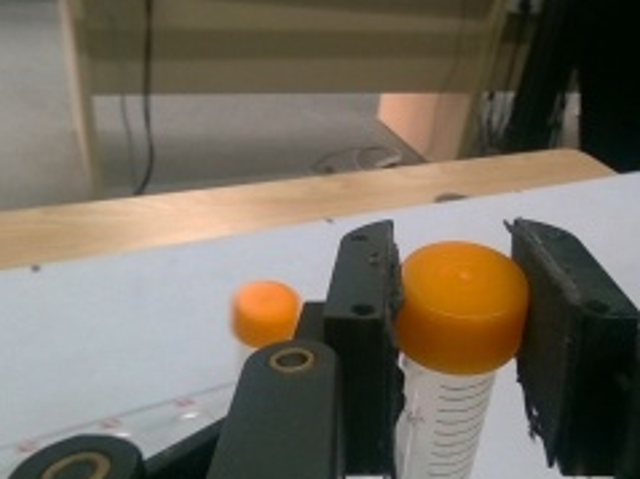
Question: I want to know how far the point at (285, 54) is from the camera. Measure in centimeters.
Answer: 158.6 centimeters

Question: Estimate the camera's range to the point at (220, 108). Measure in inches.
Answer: 94.5 inches

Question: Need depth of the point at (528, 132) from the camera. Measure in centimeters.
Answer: 155.5 centimeters

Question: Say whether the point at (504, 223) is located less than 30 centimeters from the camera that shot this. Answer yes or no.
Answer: no

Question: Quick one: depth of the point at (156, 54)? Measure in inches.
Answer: 58.0 inches

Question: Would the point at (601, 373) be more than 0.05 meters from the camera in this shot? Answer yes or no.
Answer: yes

